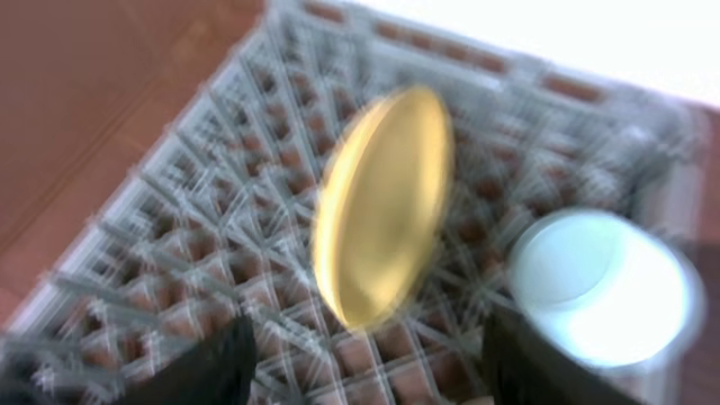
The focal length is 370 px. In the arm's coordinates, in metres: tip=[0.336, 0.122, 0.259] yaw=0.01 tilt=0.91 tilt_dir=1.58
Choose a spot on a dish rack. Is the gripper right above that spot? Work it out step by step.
Dish rack: pixel (188, 253)
Going straight down, the gripper lands at: (361, 365)
Offset right in the picture ≈ -0.177 m
Offset up in the picture ≈ 0.104 m
Picture right, in the arm's axes = (cos(yaw), sin(yaw)) = (cos(0.01), sin(0.01)) = (1.000, 0.010)
Picture up, in the arm's axes = (-sin(yaw), cos(yaw)) = (-0.010, 1.000)
Move = offset right × picture right + offset up × picture up = -0.177 × (1.000, 0.010) + 0.104 × (-0.010, 1.000) = (-0.178, 0.102) m
Goal = tip + move = (0.336, 0.122) + (-0.178, 0.102) = (0.158, 0.224) m
Length of the move = √((-0.178)² + 0.102²) = 0.205 m
Lined up (within 0.02 m)? 0.205 ≥ 0.02, so no
